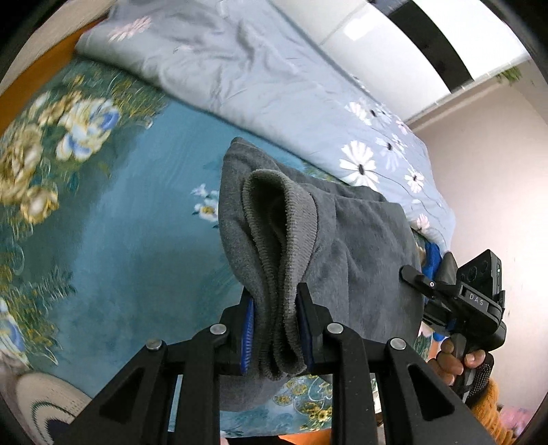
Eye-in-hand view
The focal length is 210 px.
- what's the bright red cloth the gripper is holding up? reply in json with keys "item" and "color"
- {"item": "cloth, possibly a garment", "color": "dark grey, not bright red"}
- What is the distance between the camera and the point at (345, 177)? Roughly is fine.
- 604 mm
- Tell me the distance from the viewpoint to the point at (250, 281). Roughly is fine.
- 106 mm
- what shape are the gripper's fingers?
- long, narrow and straight
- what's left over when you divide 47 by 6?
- the remainder is 5, since 6 times 7 is 42.
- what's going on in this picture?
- a black gripper is holding a dark grey piece of cloth over a bed with floral covers, while a hand on the right holds another black device near the cloth.
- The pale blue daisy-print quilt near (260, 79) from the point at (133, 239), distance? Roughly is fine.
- 572 mm
